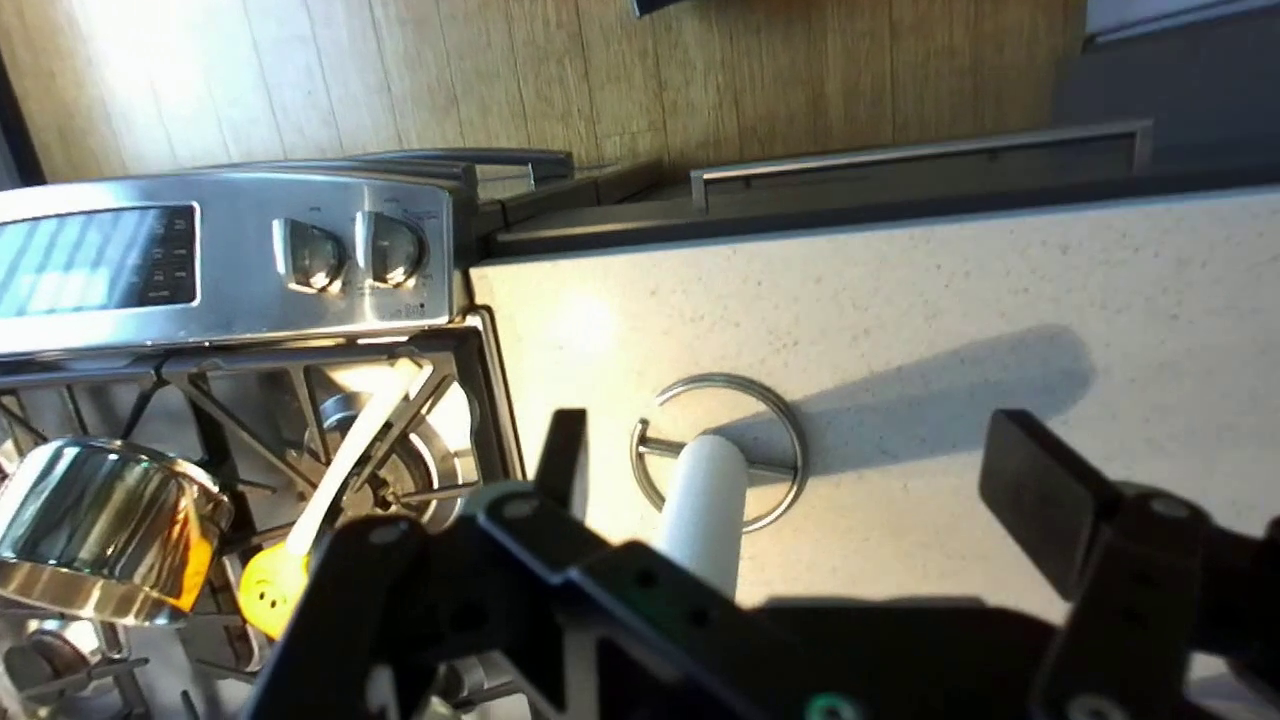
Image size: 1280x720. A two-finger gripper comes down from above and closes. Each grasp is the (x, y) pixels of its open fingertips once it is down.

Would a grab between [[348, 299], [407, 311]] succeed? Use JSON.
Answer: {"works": false, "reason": "misses"}

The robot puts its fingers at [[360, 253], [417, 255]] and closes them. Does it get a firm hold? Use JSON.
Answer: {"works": true}

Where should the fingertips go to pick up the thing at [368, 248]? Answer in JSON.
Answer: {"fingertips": [[384, 206], [390, 294]]}

